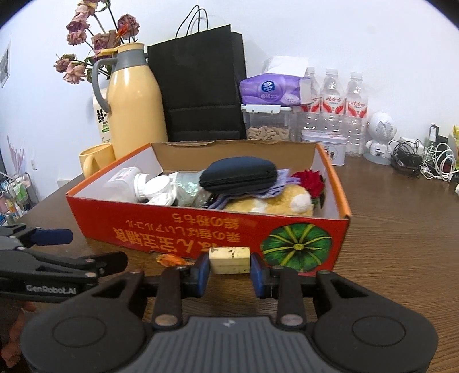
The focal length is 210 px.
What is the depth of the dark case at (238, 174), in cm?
18.8
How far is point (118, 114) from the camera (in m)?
0.387
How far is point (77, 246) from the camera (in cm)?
24.5
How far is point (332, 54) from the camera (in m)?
0.404
